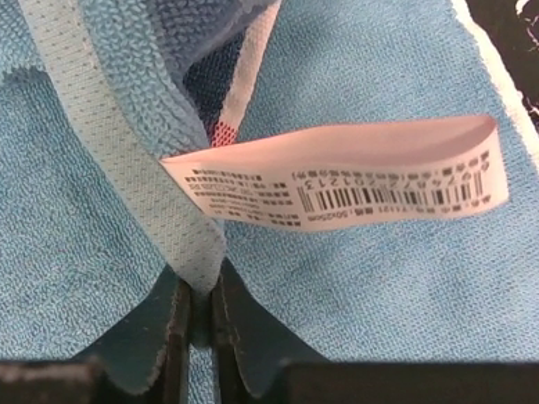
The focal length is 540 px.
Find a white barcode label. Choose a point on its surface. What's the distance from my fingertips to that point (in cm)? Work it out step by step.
Where the fingertips would meet: pixel (200, 270), depth ≈ 14.9 cm
White barcode label: pixel (337, 176), depth ≈ 9.1 cm
Forward = object depth - fingertip depth = 9.1 - 14.9 = -5.8 cm
Right of the fingertips ≈ 2.4 cm
Down from the fingertips ≈ -2.3 cm
Straight-line distance = sqrt(forward^2 + right^2 + down^2) = sqrt((-5.8)^2 + 2.4^2 + (-2.3)^2) = 6.7 cm
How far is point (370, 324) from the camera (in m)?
0.16
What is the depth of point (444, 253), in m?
0.16
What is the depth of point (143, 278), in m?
0.16
